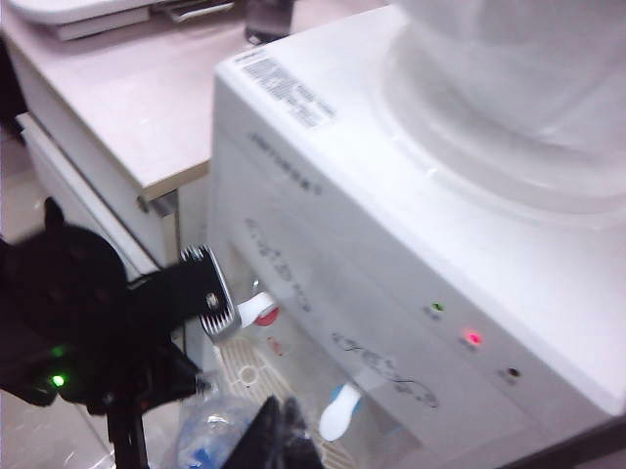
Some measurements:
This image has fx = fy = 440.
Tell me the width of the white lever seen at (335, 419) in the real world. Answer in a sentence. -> I'd put it at 2 cm.
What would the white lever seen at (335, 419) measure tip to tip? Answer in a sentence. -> It's 5 cm long.
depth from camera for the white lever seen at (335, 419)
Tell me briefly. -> 33 cm.
